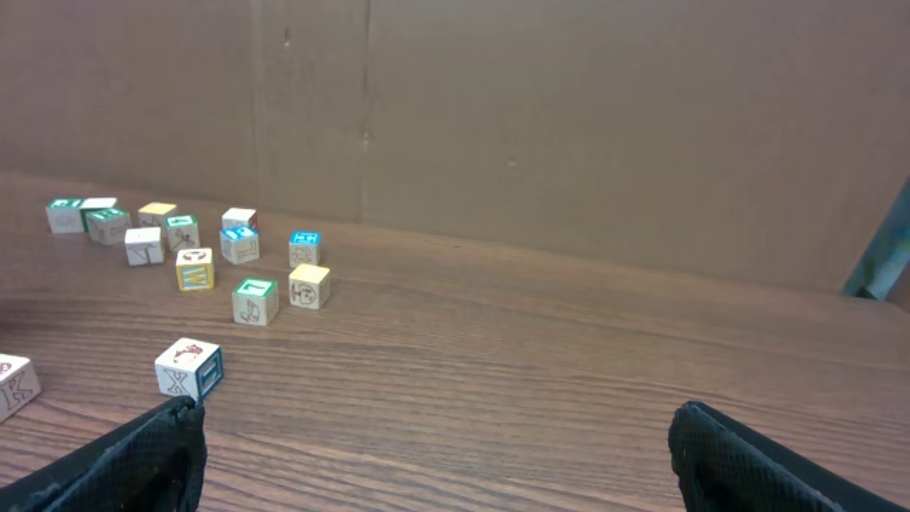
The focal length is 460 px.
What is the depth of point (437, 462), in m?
0.305
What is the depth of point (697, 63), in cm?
52.0
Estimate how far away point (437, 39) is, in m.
0.533
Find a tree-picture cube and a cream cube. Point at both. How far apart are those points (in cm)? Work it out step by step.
Tree-picture cube: pixel (307, 282), depth ≈ 43.2 cm
Cream cube: pixel (144, 236), depth ≈ 47.0 cm
Gap in the image plane ≈ 18.6 cm
Depth gap = 47.0 - 43.2 = 3.8 cm
Total distance = sqrt(gap in the image plane^2 + depth gap^2) = sqrt(18.6^2 + 3.8^2) = 19.0 cm
